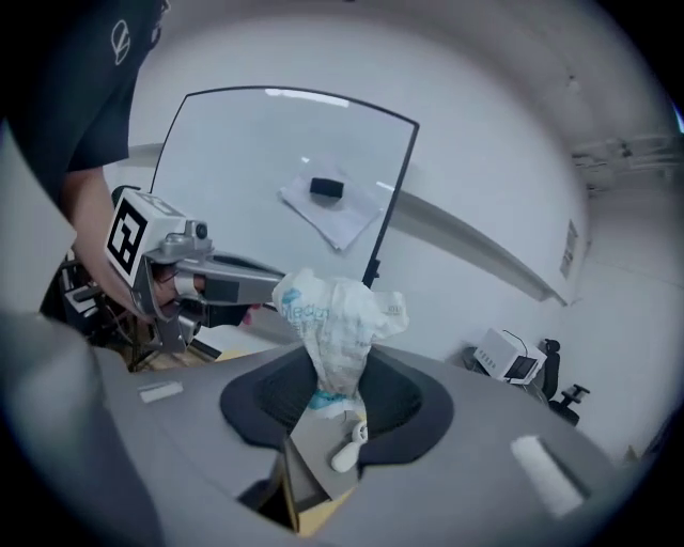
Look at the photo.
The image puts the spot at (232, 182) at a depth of 51.0 cm.
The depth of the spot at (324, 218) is 54.9 cm.
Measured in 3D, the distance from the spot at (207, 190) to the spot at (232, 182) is 12.8 cm.
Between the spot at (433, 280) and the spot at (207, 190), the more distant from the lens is the spot at (433, 280).
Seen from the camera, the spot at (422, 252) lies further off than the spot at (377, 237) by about 34.2 cm.
